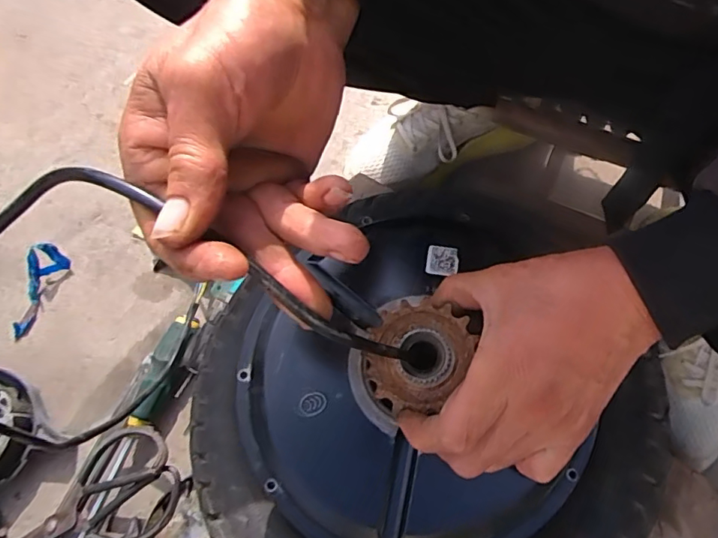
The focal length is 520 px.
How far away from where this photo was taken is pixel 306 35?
230 mm

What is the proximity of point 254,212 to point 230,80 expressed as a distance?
0.05 metres

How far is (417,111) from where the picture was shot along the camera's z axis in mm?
579

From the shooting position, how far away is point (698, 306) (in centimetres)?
24.1

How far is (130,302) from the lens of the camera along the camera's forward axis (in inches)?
24.66

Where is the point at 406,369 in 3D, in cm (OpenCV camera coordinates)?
(2.7, 5.5, 28.0)

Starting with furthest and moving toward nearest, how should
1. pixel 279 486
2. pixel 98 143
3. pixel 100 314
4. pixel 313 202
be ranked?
pixel 98 143, pixel 100 314, pixel 279 486, pixel 313 202

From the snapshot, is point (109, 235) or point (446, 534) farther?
point (109, 235)

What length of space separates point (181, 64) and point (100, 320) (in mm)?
494

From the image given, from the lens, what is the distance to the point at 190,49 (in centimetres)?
20.3

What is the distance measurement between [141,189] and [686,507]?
44.4 centimetres

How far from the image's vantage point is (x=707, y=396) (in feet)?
1.46

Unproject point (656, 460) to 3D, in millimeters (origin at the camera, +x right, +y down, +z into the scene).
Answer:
(213, 137, 344)

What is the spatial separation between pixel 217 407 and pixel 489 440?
0.24m

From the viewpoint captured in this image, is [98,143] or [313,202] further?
[98,143]

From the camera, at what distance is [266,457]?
316 millimetres

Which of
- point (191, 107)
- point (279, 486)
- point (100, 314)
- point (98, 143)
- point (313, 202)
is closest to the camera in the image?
point (191, 107)

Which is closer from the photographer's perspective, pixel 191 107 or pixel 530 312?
pixel 191 107

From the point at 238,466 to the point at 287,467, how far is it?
0.09 metres

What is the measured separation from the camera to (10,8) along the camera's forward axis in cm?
85.1

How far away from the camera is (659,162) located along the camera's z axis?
36.1cm

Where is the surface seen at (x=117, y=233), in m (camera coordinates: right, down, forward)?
(-0.277, -0.040, 0.654)

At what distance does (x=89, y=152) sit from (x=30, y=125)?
0.327 feet
